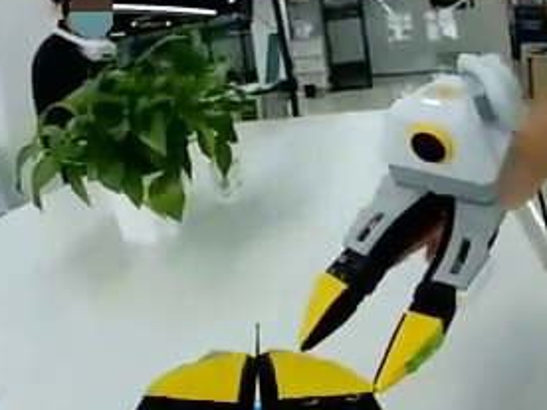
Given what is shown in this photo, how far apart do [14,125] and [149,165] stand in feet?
9.044

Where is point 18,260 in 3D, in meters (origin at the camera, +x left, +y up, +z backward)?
(0.483, -0.117, -0.692)

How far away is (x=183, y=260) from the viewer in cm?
63.7

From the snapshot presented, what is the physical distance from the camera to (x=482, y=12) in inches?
197.68

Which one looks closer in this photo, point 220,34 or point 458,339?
point 458,339

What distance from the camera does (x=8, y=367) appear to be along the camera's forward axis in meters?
0.396

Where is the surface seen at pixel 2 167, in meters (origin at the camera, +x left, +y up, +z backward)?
(1.976, 0.235, -2.604)

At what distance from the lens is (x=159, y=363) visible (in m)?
0.410

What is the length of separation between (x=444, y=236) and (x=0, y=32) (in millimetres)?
3362

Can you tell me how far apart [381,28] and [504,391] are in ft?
19.521

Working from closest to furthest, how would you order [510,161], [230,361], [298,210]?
1. [230,361]
2. [510,161]
3. [298,210]

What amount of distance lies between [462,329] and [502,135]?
0.247 meters

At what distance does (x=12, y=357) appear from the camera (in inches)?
16.37

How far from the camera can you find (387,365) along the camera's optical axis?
0.205m

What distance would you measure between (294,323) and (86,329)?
258 mm

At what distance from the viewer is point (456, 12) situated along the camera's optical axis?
16.813ft

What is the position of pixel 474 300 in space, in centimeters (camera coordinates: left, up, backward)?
(-23.0, -11.3, -43.4)

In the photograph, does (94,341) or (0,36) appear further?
(0,36)

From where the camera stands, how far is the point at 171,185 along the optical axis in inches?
24.37

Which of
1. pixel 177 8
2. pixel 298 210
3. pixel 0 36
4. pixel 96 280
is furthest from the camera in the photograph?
pixel 177 8

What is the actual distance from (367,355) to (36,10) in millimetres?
3535

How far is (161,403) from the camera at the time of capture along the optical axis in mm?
81

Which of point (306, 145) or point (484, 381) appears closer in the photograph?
point (484, 381)
